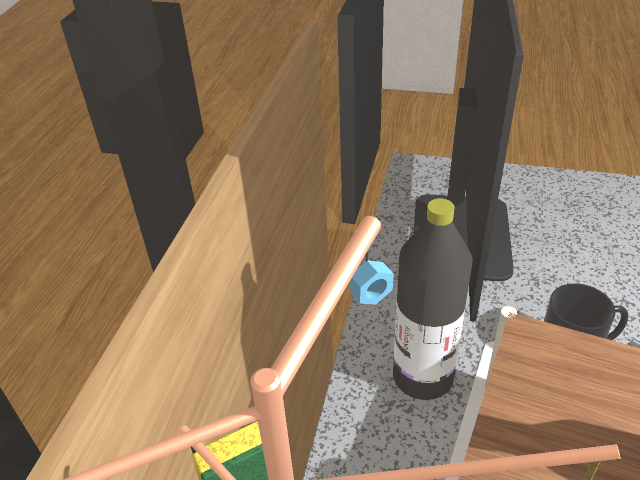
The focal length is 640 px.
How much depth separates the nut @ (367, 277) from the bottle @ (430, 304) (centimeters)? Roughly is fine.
36 cm.

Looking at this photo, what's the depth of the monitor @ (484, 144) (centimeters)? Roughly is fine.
82 cm.

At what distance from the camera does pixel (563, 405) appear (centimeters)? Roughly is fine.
70 cm.

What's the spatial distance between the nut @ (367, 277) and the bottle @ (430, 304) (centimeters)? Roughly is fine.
38 cm.

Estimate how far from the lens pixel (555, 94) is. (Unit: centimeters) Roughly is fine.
317 cm.

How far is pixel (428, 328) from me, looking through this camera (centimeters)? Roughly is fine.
80 cm.

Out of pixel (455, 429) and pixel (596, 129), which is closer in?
Pixel (455, 429).

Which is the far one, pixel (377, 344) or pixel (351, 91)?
Pixel (351, 91).

